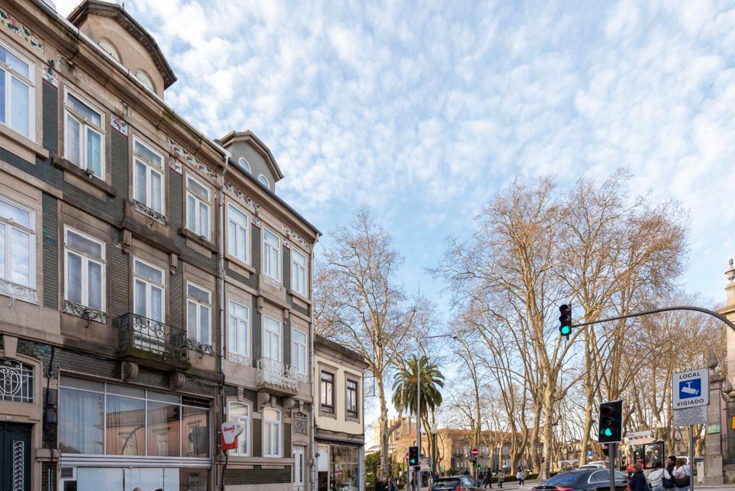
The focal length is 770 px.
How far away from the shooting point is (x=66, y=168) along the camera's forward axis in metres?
16.3

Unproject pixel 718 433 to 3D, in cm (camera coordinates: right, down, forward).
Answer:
(1626, 872, 3652)

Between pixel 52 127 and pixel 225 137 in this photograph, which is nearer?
pixel 52 127

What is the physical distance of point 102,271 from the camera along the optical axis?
1742 centimetres

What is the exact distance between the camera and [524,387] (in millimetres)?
53987

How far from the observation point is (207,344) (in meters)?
21.9

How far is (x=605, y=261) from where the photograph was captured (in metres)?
45.6

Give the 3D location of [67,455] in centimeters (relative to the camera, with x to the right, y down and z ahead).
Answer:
(-613, 428, 1539)

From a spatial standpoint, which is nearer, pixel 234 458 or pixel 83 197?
pixel 83 197

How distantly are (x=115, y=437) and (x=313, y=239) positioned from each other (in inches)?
590

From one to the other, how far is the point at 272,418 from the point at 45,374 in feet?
37.5

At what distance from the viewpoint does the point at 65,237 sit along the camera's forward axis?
16.2 meters

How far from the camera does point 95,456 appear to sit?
642 inches

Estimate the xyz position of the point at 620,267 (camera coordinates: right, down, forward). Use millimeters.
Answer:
(14728, 1334, 45978)

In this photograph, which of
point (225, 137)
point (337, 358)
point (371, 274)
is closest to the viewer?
point (225, 137)

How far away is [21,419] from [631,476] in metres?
16.4

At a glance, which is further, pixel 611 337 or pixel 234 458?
pixel 611 337

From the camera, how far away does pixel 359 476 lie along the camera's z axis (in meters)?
35.4

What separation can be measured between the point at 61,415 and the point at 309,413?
562 inches

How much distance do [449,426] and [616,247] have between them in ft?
123

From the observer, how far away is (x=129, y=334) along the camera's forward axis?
688 inches

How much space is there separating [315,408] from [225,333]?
318 inches

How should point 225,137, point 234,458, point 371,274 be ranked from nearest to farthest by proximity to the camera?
1. point 234,458
2. point 225,137
3. point 371,274
